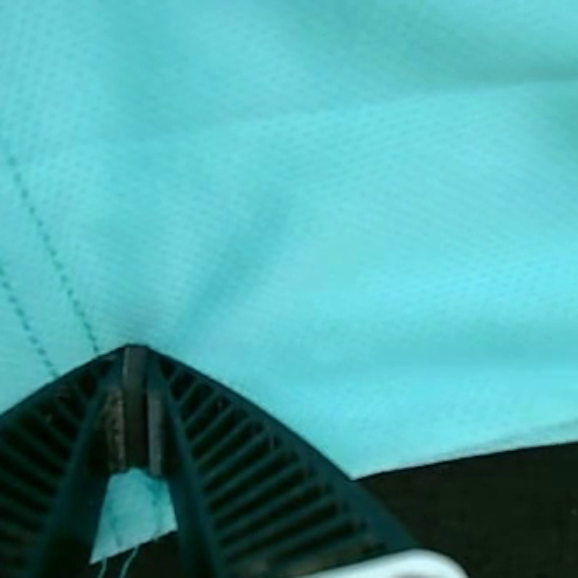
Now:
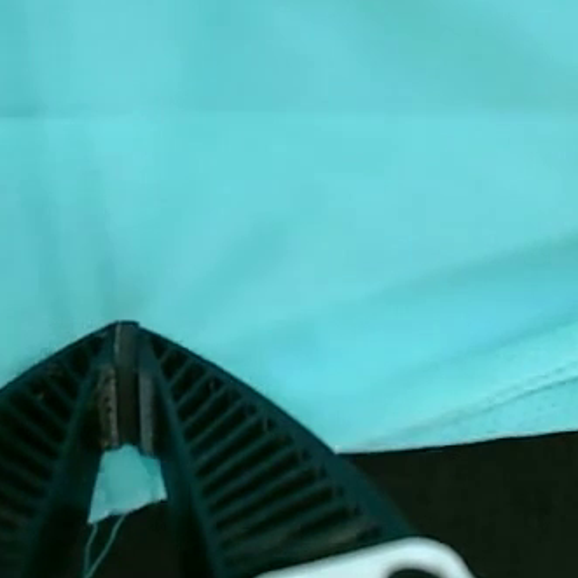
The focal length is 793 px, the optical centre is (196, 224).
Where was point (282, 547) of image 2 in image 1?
on the gripper
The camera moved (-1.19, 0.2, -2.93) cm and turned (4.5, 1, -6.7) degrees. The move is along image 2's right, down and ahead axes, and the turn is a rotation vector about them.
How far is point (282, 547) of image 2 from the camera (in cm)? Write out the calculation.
Same point in image 1: it moves with the camera, so can't triangulate
Estimated depth ≈ 8.4 cm
